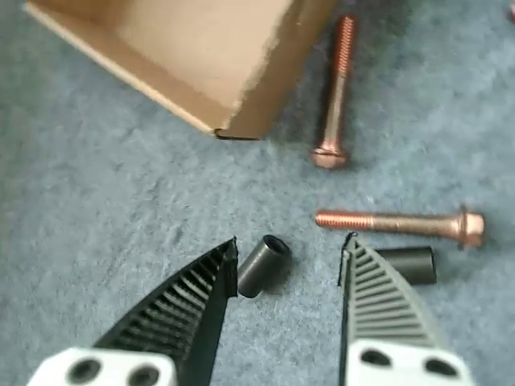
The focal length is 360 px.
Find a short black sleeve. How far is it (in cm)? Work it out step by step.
Position in the image: (262, 265)
Edge pixels: (240, 294), (282, 240)
Apparent size = sqrt((282 - 240)^2 + (294 - 240)^2) = 68 px
Actual size ≈ 3.8 cm
Depth = focal length * actual size / apparent size = 360 * 3.8 / 68 = 20.1 cm
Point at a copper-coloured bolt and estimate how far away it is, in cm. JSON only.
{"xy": [397, 223], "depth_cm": 16.8}
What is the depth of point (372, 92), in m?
0.18
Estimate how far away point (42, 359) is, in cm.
32.2
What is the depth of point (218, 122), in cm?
17.0
